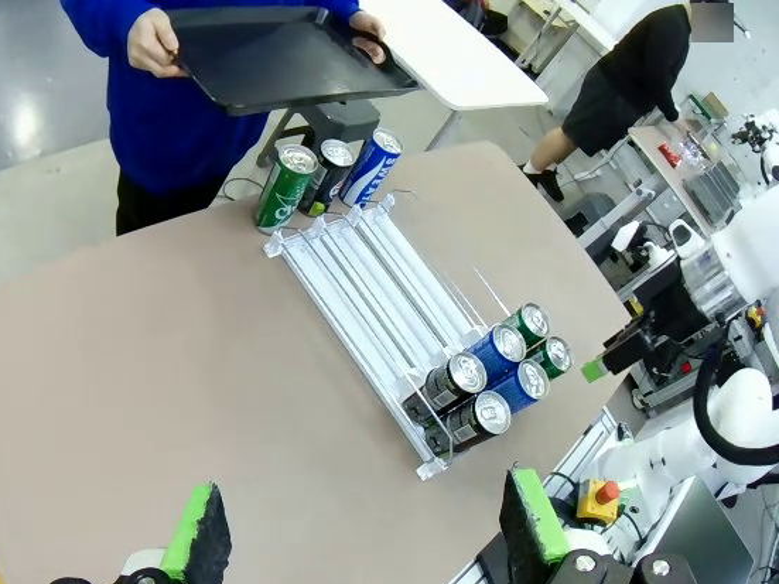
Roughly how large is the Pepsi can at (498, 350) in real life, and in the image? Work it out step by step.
Physical size ≈ 5.4 cm
Edge pixels: (487, 334), (512, 370)
Apparent size = sqrt((512 - 487)^2 + (370 - 334)^2) = 44 px
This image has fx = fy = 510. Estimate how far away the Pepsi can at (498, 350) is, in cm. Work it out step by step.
Distance = focal length * physical size / apparent size = 510 * 5.4 / 44 = 62.6 cm
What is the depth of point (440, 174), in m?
0.930
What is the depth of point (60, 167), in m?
1.635
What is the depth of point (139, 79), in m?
0.678
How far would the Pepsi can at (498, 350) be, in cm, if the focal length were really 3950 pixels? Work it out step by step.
Distance = focal length * physical size / apparent size = 3950 * 5.4 / 44 = 484.8 cm
